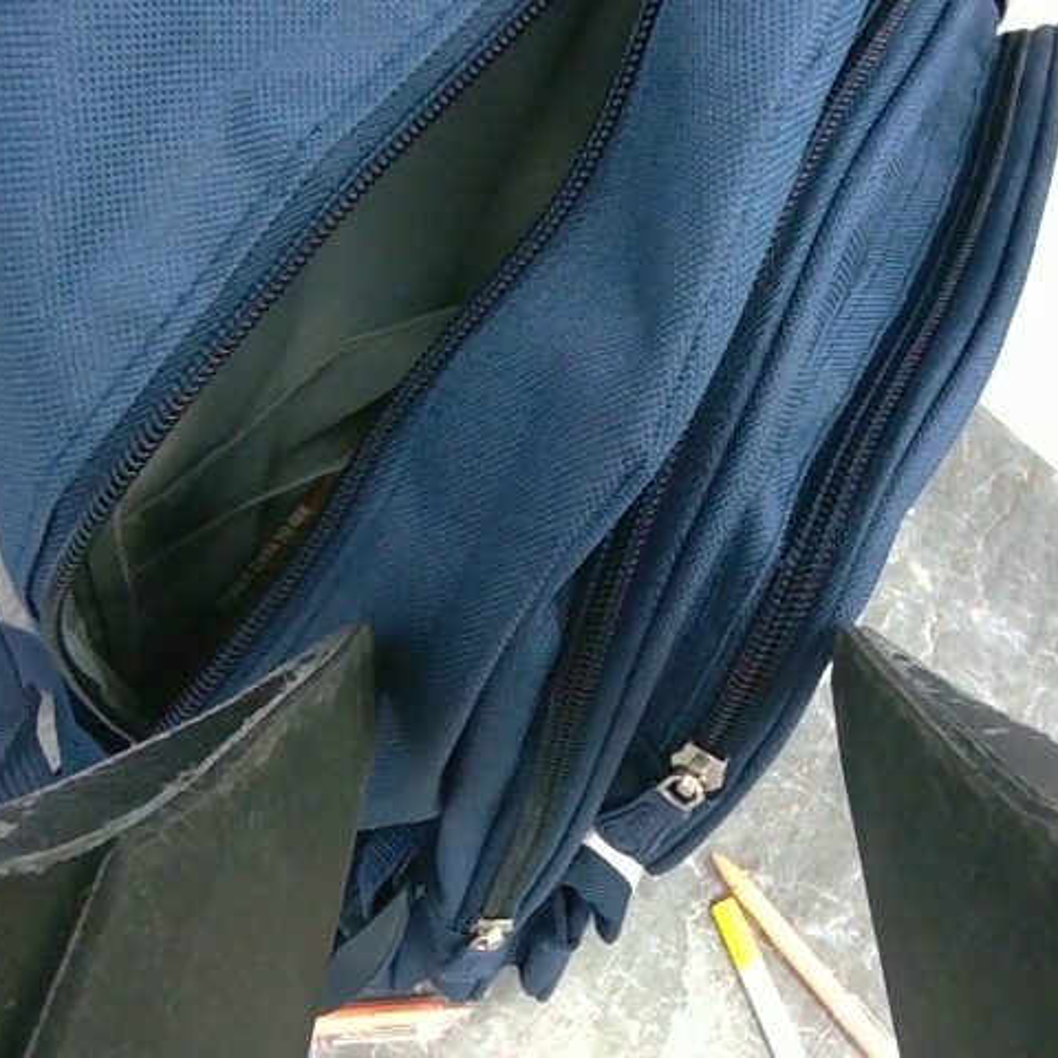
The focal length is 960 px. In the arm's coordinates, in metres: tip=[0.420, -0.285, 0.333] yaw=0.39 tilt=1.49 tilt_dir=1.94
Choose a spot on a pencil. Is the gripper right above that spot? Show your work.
Pencil: pixel (750, 898)
Going straight down, the gripper lands at: (599, 661)
Error right in the picture ~ 0.170 m
Error up in the picture ~ 0.047 m (measured in the arm's xy plane; from this camera angle, the point appears below the landing spot)
Picture right, in the arm's axes = (cos(yaw), sin(yaw)) = (cos(0.39), sin(0.39)) = (0.925, 0.380)
Picture up, in the arm's axes = (-sin(yaw), cos(yaw)) = (-0.380, 0.925)
Move = error right * picture right + error up * picture up = 0.170 * (0.925, 0.380) + 0.047 * (-0.380, 0.925) = (0.139, 0.108) m
New position = tip + move = (0.420, -0.285) + (0.139, 0.108) = (0.559, -0.177) m
Distance to move = sqrt(0.139**2 + 0.108**2) = 0.176 m
Lined up (within 0.02 m)? 0.176 >= 0.02, so no
